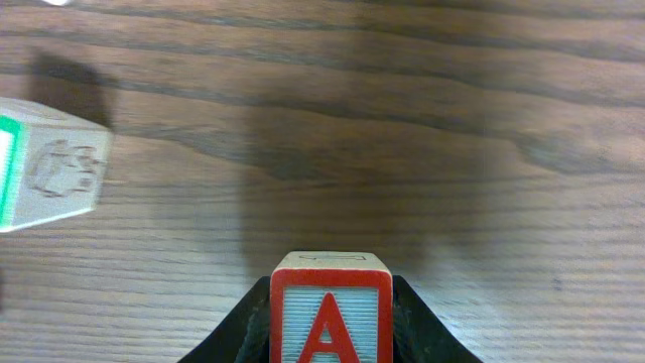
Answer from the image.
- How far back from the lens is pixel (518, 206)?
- 10.4 cm.
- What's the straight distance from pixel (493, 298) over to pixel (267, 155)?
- Around 8.8 cm, point to point.
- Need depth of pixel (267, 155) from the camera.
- Looks like 10.7 cm.
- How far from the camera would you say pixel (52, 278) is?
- I'd say 11.6 cm.
